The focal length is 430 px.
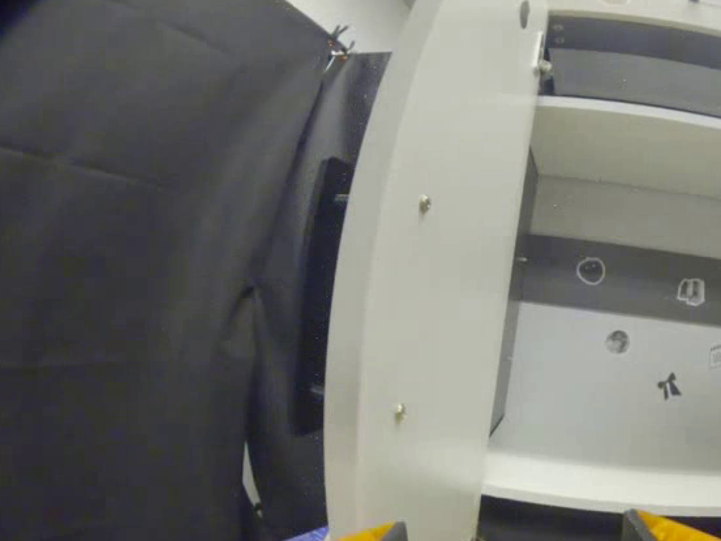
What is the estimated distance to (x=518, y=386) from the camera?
0.615m

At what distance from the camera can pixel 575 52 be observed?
1.515ft

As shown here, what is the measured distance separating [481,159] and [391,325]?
0.140 metres

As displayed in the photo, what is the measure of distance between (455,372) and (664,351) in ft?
1.595

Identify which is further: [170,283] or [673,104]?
[170,283]

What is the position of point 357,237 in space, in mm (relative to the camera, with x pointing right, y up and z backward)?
(-1, 13, -147)

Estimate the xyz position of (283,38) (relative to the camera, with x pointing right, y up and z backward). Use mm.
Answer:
(-293, 764, -1047)

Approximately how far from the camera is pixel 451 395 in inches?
9.22

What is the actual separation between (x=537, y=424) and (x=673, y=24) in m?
0.704

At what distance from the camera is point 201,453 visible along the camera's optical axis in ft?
2.773

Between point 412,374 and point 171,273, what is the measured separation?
31.43 inches

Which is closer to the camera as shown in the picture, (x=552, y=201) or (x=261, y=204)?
(x=552, y=201)

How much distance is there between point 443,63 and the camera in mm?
168

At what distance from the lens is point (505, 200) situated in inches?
11.87

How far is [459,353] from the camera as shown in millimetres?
241

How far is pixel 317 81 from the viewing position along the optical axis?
1.204 metres

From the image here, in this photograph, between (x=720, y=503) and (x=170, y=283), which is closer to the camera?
(x=720, y=503)

